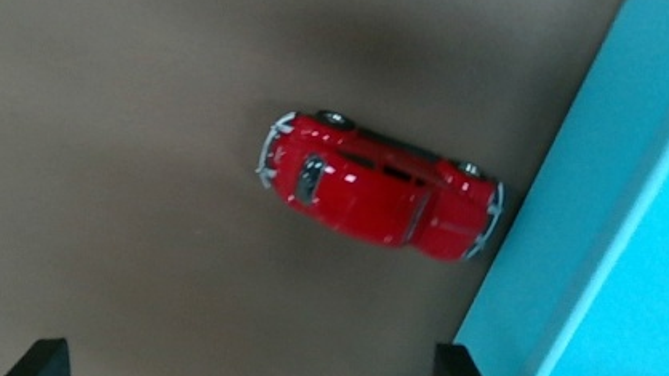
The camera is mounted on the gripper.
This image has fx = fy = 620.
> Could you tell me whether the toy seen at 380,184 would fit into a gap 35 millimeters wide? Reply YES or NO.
NO
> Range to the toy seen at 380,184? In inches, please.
About 11 inches from the camera.
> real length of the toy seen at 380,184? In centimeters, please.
Approximately 12 centimeters.
